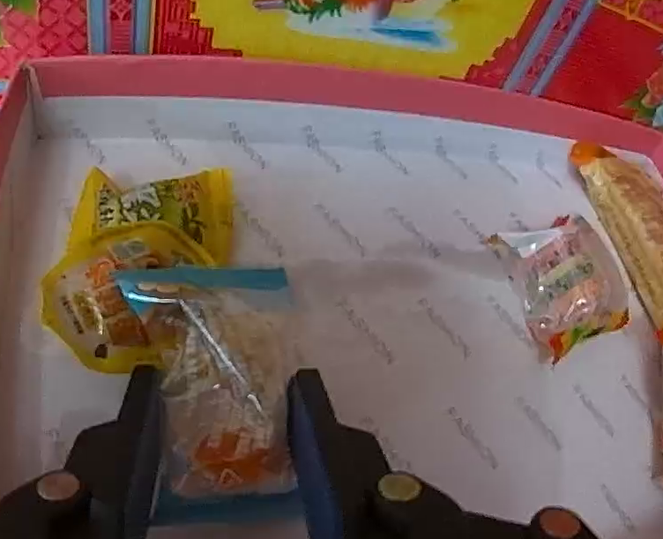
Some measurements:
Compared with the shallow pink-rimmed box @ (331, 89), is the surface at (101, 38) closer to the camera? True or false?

true

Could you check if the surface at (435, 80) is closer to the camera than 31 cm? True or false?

true

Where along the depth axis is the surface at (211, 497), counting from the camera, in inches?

4.0 in from the camera.

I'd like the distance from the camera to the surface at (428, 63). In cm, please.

About 17.7 cm.

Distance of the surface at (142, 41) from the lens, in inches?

5.8 in.

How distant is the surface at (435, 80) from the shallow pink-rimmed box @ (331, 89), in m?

I'd say 0.038 m.

